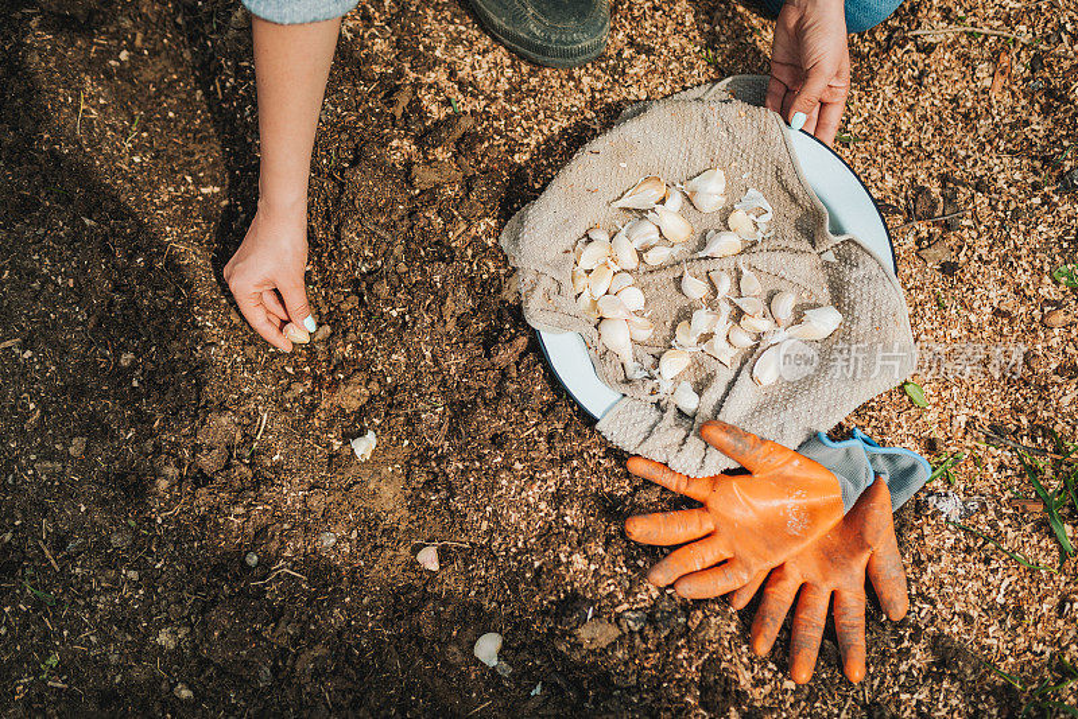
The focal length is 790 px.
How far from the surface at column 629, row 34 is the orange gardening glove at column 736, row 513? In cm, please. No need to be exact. 48 cm.
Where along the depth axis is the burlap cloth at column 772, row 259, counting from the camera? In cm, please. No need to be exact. 69 cm.
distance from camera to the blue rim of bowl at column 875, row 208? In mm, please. 691 mm.
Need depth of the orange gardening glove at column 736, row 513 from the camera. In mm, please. 666 mm.
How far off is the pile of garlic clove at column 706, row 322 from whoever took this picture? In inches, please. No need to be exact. 27 in.
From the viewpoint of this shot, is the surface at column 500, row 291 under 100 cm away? Yes.
